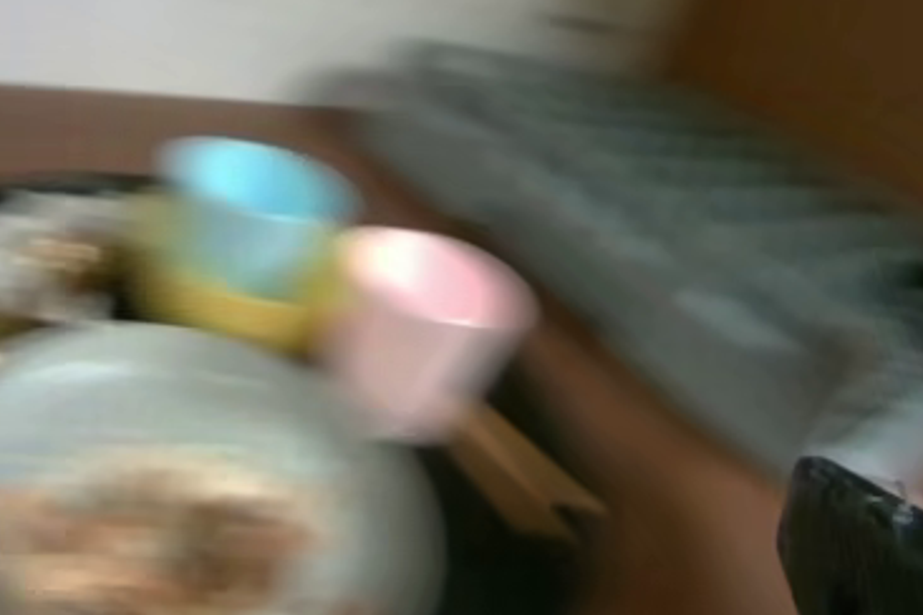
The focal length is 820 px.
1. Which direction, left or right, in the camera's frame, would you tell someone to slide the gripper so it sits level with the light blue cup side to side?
Left.
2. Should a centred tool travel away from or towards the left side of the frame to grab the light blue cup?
Towards.
